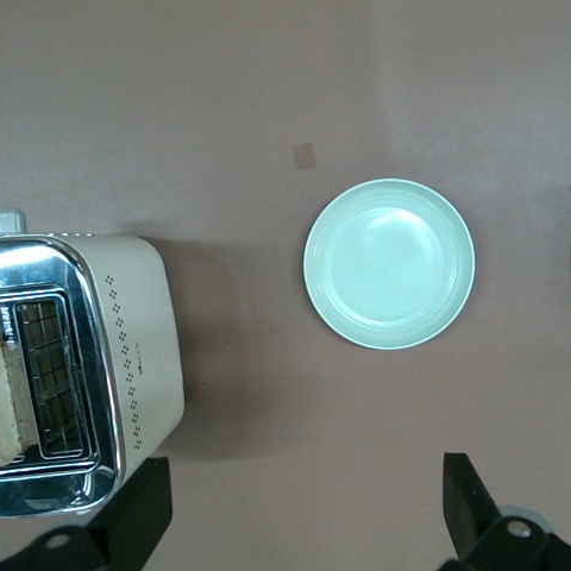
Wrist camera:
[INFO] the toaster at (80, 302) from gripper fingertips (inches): 12.1
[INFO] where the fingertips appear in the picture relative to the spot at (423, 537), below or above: above
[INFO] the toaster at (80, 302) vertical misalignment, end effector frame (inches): up: 1.3
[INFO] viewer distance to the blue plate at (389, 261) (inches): 21.9
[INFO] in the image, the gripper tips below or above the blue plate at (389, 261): below
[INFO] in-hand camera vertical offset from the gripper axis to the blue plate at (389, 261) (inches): up: 2.5
